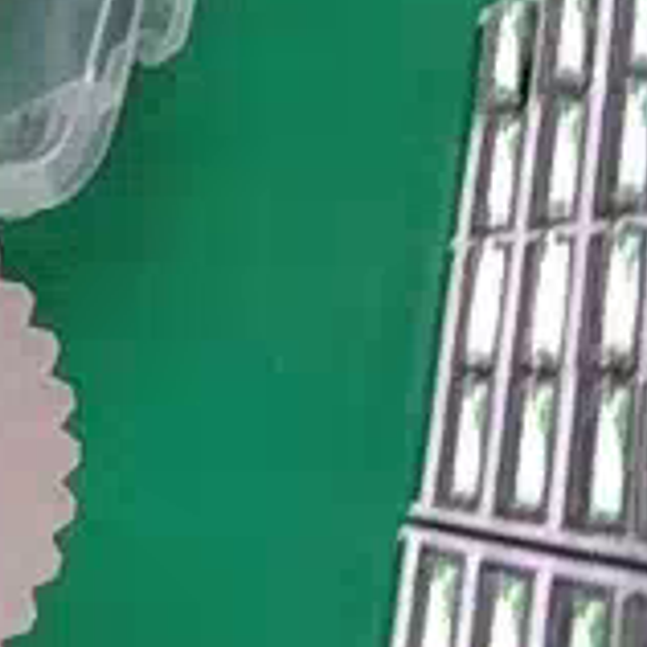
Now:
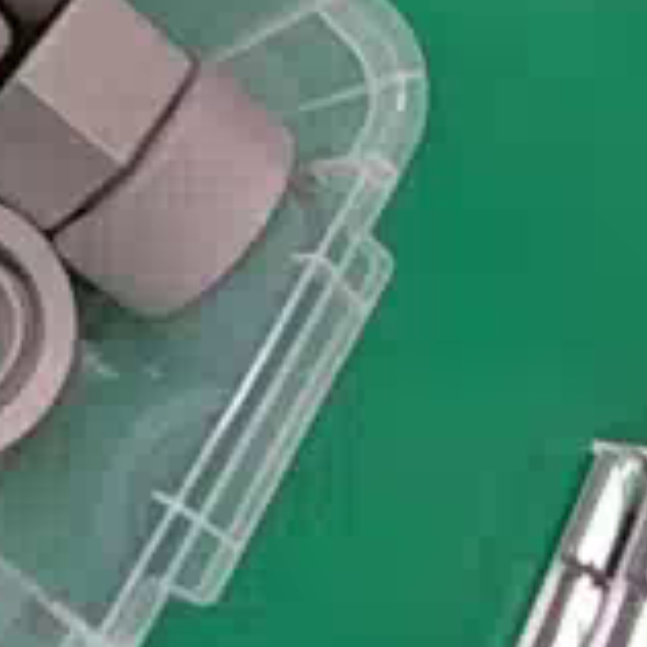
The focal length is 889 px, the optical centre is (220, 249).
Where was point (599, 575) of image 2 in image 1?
[516, 107]
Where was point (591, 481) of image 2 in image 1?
[487, 47]
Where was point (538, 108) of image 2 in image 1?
out of view
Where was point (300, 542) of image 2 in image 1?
[246, 133]
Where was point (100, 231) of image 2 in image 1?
out of view
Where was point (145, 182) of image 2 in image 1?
out of view
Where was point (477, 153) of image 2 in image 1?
out of view
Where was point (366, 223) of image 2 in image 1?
out of view
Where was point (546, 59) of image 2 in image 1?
out of view
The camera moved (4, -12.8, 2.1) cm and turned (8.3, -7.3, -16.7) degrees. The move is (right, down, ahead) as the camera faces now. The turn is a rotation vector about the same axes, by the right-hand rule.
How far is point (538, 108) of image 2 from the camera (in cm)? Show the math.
Match in image 1: out of view, so can't triangulate
Depth by eye ≈ 55.2 cm
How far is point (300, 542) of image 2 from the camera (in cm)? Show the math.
Match in image 1: (246, 133)
Lens distortion: small
With the camera's turn undone = (246, 133) rotated by (-8.3, 7.3, 16.7) degrees = (372, 289)
Disparity in y = 289 - 542 = -253 px
Pixels from centre = 289 - 249 = 40 px
Depth = (focal length * move down - pixels from centre * move ahead) / disparity = (889 * (-12.8) - 40 * 2.1) / (-253) = (-11379.2 - 84) / (-253) = -11463.2 / (-253) = 45.3 cm
